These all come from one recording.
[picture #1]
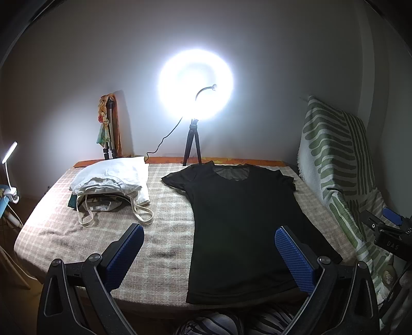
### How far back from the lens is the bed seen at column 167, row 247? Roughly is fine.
0.34 m

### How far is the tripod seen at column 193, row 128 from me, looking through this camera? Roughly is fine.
0.62 m

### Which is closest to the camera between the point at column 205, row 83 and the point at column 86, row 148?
the point at column 205, row 83

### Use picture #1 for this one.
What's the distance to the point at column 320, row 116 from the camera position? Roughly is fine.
0.59 m

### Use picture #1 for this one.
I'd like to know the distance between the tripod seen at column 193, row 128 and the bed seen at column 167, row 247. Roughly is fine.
0.46 m

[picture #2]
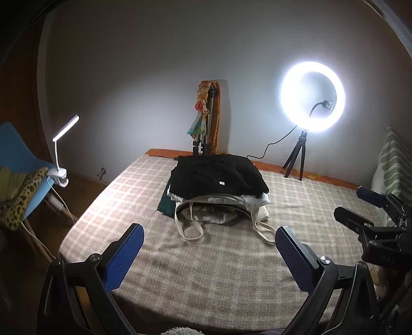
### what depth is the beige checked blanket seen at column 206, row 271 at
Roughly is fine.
0.34 m

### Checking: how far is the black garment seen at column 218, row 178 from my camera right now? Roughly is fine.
0.47 m

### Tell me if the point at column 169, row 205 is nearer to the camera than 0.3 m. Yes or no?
no

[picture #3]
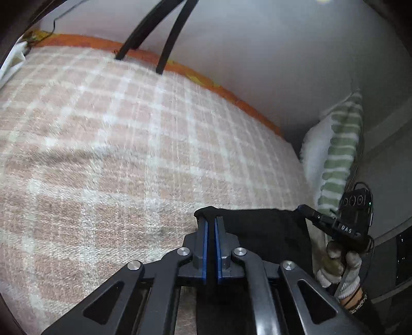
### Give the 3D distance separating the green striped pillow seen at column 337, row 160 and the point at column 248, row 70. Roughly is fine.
0.42 m

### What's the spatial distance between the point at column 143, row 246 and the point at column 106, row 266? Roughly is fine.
0.05 m

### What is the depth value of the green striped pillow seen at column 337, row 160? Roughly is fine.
0.41 m

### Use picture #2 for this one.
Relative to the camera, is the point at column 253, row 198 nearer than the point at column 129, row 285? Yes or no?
no

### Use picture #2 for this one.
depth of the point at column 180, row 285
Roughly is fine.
0.31 m

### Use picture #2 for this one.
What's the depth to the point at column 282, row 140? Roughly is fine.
0.62 m

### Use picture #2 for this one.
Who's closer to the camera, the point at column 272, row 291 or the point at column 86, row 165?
the point at column 272, row 291

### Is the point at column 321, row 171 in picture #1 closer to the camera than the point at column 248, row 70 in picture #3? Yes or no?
no

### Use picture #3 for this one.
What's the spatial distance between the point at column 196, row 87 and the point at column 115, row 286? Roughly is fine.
0.37 m

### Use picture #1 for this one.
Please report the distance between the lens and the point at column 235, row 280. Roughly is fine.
0.28 m

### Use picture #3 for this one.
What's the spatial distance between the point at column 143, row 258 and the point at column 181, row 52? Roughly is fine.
0.38 m

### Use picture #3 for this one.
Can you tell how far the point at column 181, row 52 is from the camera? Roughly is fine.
0.26 m

